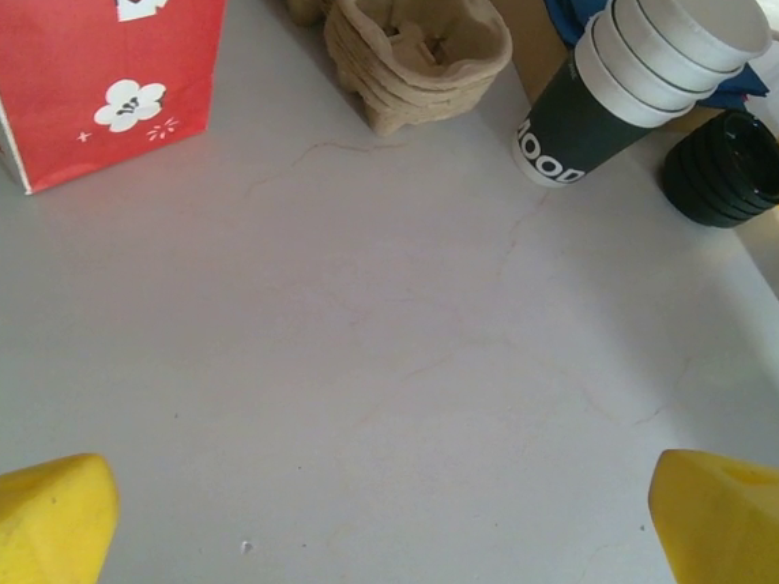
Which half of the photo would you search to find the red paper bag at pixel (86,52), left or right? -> left
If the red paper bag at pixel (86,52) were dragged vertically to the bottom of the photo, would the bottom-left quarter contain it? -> yes
